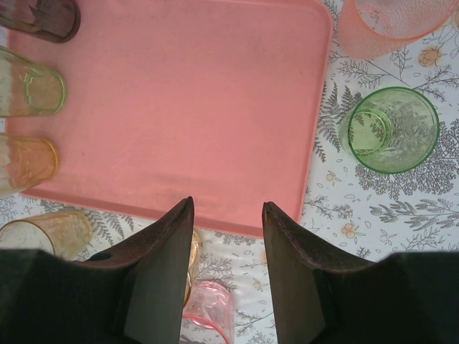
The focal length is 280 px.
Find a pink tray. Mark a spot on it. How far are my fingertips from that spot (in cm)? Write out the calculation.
Where the fingertips would meet: pixel (227, 207), depth: about 14.9 cm
Pink tray: pixel (193, 102), depth: about 33.1 cm
Forward = object depth - fingertip depth = 33.1 - 14.9 = 18.2 cm
Right of the fingertips: about -4.2 cm
Down from the fingertips: about -10.0 cm
Total distance = sqrt(forward^2 + right^2 + down^2) = sqrt(18.2^2 + (-4.2)^2 + (-10.0)^2) = 21.2 cm
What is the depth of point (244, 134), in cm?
32.7
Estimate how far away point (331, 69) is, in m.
0.31
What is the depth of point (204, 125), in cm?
33.2
